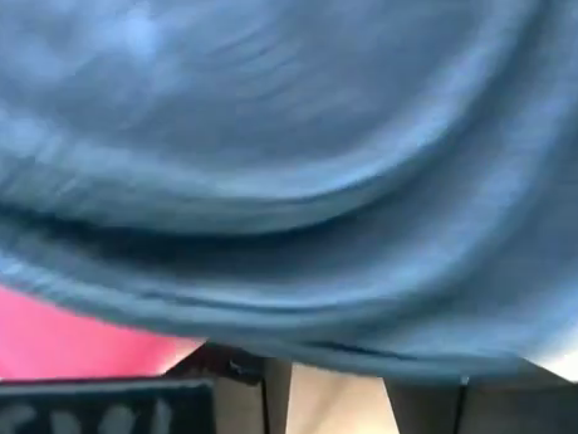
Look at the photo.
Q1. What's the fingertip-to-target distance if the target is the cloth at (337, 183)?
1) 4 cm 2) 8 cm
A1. 1) 4 cm

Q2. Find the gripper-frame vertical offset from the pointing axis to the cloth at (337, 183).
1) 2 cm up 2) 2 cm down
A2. 1) 2 cm up

